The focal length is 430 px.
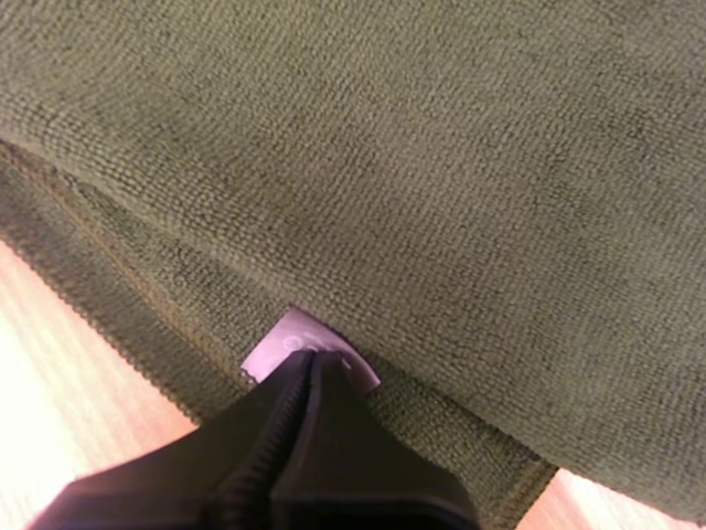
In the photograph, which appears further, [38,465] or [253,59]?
[253,59]

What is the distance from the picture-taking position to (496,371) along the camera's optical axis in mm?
156

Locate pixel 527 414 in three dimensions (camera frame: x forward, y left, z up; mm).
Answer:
(156, -61, -56)

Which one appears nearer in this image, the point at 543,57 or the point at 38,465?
the point at 38,465

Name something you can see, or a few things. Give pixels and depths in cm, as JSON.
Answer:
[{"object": "towel", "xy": [441, 165], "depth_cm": 16.5}, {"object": "label", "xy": [288, 340], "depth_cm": 15.6}]

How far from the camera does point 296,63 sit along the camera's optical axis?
16.6 cm

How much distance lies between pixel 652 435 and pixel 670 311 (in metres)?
0.047

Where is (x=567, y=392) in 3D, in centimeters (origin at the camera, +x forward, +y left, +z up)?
(15.8, -7.7, -4.8)

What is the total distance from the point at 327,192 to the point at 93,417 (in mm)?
103

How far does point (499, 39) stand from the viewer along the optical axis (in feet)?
0.573

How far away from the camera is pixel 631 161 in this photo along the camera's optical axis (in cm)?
17.2

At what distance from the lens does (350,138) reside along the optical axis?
16.3 cm

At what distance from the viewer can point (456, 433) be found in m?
0.162

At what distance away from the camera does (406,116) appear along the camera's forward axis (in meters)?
0.167

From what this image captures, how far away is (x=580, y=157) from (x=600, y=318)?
64 millimetres

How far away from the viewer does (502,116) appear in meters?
0.170

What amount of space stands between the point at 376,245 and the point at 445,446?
8.0 cm
